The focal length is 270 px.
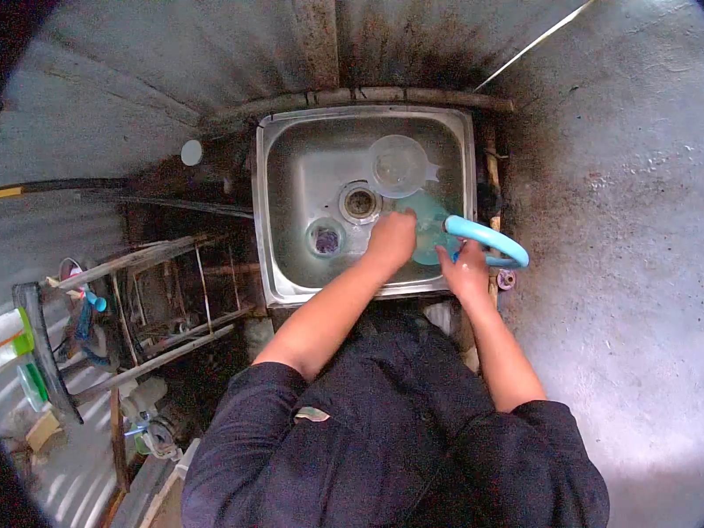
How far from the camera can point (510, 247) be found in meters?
0.34

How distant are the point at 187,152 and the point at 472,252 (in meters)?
0.92

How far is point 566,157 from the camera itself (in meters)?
0.33

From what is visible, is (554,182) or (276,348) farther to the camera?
(554,182)

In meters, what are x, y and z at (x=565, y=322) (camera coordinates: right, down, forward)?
(0.384, 0.105, 0.370)

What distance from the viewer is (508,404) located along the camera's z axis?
1.037 feet

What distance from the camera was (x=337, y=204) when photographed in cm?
66.8

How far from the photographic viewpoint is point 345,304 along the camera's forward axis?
15.45 inches

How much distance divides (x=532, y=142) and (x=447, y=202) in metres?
0.25

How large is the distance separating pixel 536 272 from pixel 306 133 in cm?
57.7

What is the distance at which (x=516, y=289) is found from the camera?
55.2 centimetres

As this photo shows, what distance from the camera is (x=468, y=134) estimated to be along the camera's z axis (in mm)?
521

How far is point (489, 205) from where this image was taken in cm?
55.7

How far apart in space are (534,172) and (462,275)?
0.28 m

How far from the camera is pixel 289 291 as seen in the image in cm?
59.5

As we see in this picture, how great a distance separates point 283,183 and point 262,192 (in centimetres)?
7.6

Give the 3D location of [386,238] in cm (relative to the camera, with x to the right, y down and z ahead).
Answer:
(5.5, -4.1, 43.3)

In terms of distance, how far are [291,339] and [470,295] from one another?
290 mm

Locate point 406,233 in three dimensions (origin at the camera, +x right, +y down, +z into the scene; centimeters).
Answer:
(8.8, -5.1, 43.7)
